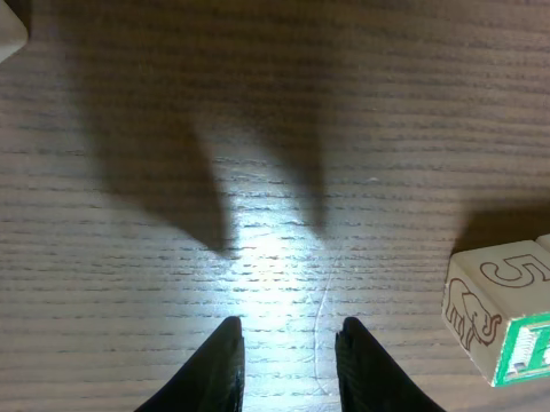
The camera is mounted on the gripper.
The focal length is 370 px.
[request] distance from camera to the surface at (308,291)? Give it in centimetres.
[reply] I'd estimate 12 centimetres.
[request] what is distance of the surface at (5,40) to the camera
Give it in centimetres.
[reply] Estimated at 7 centimetres.
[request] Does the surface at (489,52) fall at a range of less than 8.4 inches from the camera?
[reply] yep
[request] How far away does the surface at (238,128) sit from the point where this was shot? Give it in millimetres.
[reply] Close to 93 millimetres.
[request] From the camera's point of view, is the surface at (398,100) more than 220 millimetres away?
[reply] nope
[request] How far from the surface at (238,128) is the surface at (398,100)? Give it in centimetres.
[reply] Around 4 centimetres, point to point.
